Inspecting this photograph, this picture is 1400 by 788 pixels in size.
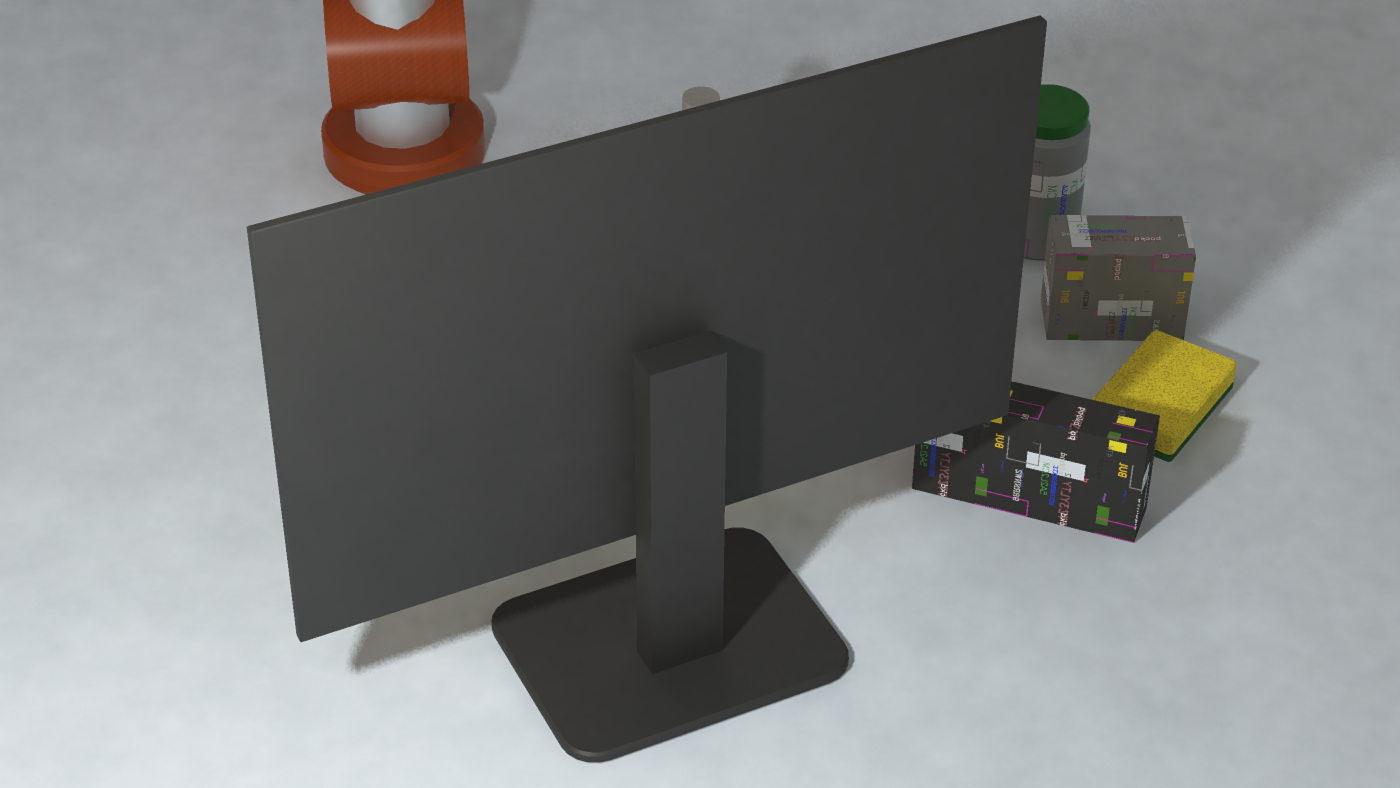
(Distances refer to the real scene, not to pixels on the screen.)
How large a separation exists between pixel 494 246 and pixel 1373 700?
716 millimetres

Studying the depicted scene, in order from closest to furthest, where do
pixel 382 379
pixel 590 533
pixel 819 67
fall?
pixel 382 379 → pixel 590 533 → pixel 819 67

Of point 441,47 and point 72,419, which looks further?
point 441,47

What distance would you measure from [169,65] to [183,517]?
2.065 ft

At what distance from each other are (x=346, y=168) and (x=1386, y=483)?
0.912 m

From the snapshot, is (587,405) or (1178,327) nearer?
(587,405)

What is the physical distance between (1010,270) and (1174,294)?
14.11 inches

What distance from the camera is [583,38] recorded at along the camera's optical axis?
259.3cm

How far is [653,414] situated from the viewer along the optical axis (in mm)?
1787

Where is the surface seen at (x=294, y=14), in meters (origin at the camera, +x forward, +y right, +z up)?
(2.623, -0.385, 0.360)

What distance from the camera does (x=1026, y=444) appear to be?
2.037 metres

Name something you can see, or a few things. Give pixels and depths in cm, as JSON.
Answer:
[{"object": "box", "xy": [1049, 462], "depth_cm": 204.0}, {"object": "sponge", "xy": [1171, 387], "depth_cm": 215.8}]

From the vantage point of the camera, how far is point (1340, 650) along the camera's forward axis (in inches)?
77.70

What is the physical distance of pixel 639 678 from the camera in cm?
193.4

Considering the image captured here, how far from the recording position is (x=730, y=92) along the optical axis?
8.281 ft

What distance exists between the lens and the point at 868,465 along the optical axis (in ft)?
6.974

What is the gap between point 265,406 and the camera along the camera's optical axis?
2176 millimetres

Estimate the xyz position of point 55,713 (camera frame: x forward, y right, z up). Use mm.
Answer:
(1919, -447, -222)
